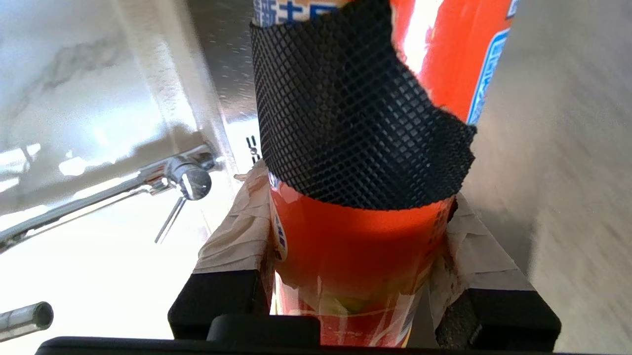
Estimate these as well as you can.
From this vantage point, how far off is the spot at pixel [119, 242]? Around 0.461 metres.
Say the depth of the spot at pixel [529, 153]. About 0.128 metres.
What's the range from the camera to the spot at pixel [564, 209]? I'd say 0.118 metres.
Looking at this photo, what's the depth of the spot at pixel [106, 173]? Estimated at 0.451 metres.
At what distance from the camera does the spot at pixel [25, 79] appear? 0.379 metres or so.
